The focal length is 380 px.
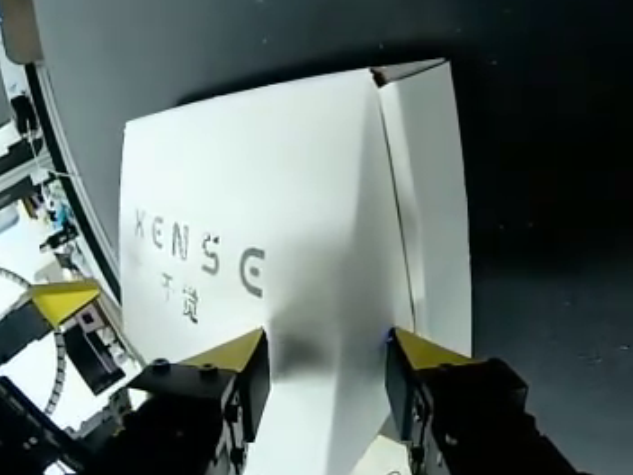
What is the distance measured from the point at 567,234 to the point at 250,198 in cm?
10.4

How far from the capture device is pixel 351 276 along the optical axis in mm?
95

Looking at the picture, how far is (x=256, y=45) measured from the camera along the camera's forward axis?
16.0 centimetres

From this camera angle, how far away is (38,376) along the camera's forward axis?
2.54 m

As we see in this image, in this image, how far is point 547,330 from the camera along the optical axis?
0.13 metres

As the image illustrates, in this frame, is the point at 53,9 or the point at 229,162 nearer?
the point at 229,162

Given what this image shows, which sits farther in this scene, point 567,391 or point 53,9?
point 53,9

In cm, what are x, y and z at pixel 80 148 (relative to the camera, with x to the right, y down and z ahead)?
(-40.1, -13.9, 53.7)

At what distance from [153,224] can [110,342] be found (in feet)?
10.75

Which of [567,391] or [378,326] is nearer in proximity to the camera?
[378,326]

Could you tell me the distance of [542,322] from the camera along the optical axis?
0.425 ft

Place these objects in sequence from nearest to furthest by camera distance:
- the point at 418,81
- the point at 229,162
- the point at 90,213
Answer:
1. the point at 418,81
2. the point at 229,162
3. the point at 90,213

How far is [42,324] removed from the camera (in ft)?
0.53

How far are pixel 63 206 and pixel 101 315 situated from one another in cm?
191.9

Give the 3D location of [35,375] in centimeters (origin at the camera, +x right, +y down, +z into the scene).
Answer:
(-249.8, 129.2, 252.7)

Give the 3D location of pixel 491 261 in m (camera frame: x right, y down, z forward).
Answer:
(0.067, 0.010, 0.134)

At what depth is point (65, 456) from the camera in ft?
0.56

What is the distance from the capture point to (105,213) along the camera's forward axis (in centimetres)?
56.9

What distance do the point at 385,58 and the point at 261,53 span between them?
0.220ft

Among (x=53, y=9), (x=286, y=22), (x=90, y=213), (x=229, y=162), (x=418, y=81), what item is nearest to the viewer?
(x=418, y=81)

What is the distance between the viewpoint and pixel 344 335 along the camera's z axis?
9.8 cm

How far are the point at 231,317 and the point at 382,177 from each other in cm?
6.9
